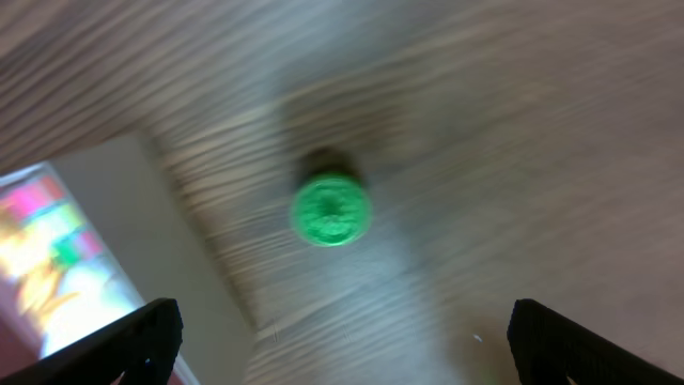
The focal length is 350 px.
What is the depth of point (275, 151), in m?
0.247
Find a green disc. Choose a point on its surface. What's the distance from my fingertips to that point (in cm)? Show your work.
Where the fingertips would meet: at (338, 318), depth ≈ 9.5 cm
Green disc: at (331, 206), depth ≈ 23.8 cm
Ahead = object depth - fingertip depth = 23.8 - 9.5 = 14.3 cm
Right of the fingertips ≈ -0.5 cm
Down from the fingertips ≈ -2.4 cm
Total distance = sqrt(ahead^2 + right^2 + down^2) = sqrt(14.3^2 + (-0.5)^2 + (-2.4)^2) = 14.5 cm
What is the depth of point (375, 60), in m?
0.228
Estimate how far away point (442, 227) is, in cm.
27.1
